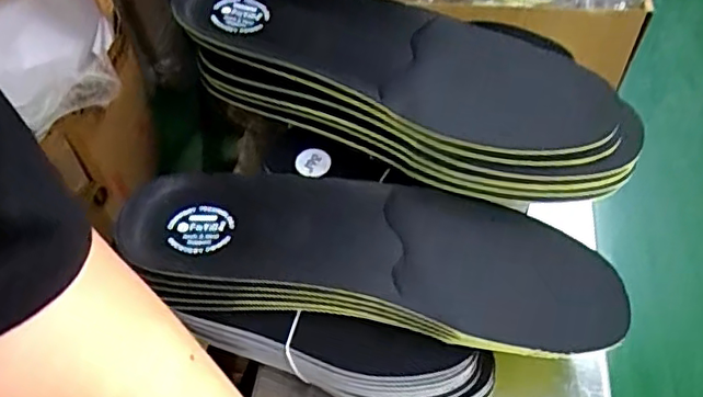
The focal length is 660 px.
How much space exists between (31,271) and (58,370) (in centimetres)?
3.6

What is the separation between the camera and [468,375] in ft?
1.326

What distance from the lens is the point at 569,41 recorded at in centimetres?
51.9

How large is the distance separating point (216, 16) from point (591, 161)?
28.4 centimetres

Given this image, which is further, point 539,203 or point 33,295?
point 539,203

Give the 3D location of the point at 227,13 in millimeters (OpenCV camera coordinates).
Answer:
(-93, -137, 489)

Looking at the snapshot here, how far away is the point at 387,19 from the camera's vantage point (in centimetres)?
47.4

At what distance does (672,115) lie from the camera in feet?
2.011

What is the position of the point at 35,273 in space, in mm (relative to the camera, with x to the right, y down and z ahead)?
(-89, 21, 186)

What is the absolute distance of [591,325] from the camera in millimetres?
385

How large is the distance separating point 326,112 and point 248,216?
0.092 metres

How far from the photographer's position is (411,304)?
1.258 ft

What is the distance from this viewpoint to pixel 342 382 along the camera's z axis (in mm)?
403

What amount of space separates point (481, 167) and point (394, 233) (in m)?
0.071

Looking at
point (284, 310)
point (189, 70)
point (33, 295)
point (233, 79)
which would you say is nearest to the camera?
point (33, 295)

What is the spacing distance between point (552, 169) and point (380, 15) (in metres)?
0.167

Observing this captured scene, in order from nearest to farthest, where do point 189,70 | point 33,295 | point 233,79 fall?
point 33,295 < point 233,79 < point 189,70

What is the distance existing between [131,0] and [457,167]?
149.0 centimetres

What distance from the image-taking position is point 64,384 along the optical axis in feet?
0.668

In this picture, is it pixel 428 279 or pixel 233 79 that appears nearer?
pixel 428 279

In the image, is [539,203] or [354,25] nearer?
[539,203]

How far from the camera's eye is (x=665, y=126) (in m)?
0.595

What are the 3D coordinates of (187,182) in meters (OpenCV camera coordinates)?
(-0.109, -0.011, 0.436)
